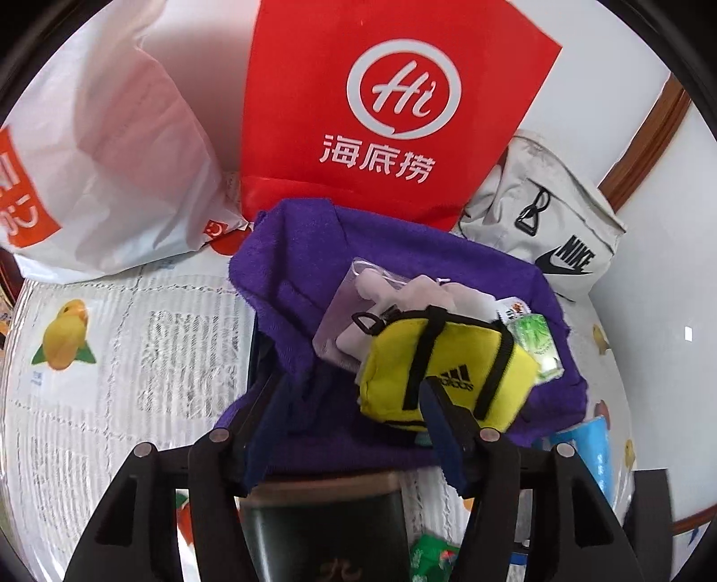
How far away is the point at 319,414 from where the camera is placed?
0.17 m

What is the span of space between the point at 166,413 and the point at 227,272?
0.12 m

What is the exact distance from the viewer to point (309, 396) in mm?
174

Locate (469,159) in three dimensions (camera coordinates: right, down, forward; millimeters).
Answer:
(103, -136, 203)

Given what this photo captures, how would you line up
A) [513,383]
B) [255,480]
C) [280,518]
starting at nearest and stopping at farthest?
[255,480], [280,518], [513,383]

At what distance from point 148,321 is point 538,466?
0.802 ft

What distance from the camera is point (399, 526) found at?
4.04 inches

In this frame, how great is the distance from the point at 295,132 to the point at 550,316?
0.34 metres

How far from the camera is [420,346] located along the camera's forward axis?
5.75 inches

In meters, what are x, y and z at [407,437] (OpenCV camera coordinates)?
(0.036, 0.086, 0.172)

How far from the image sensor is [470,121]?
6.67 inches

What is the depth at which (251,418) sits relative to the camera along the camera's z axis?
8.2 centimetres

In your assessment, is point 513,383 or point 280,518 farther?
point 513,383

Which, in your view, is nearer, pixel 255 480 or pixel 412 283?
pixel 255 480

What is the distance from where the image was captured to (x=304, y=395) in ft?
0.56

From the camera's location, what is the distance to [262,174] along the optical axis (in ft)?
0.68

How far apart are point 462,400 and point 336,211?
184 millimetres

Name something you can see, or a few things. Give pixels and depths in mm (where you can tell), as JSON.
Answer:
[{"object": "grey Nike bag", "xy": [551, 215], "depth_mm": 265}, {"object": "purple towel", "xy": [287, 250], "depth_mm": 216}, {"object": "white bag", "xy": [117, 148]}, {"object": "yellow pouch", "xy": [442, 365], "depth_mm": 152}, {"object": "green tissue pack", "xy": [535, 342], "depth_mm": 245}, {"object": "red bag", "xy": [395, 112], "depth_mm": 164}]
